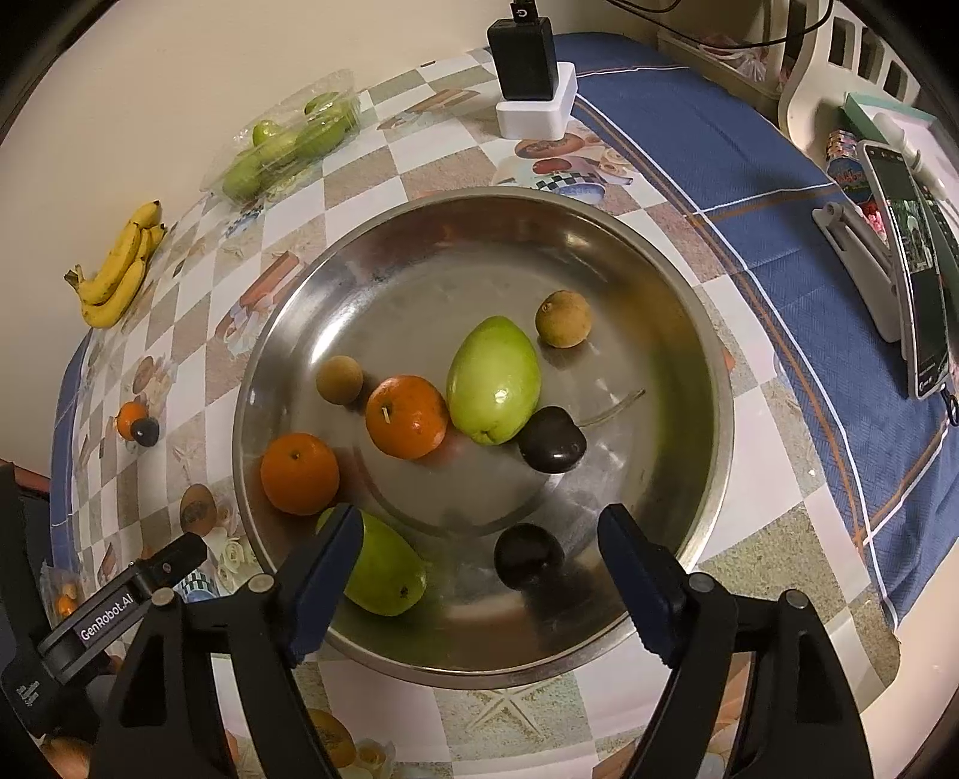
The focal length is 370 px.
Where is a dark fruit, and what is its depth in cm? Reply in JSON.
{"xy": [551, 442], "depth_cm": 14.1}
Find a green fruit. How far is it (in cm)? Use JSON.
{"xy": [494, 380], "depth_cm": 13.7}
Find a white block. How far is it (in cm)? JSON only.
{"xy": [524, 120], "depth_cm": 20.5}
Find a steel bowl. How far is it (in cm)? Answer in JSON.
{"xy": [397, 293], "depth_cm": 20.0}
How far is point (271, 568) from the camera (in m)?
0.141
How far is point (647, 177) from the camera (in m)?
0.189
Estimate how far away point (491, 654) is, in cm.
12.1
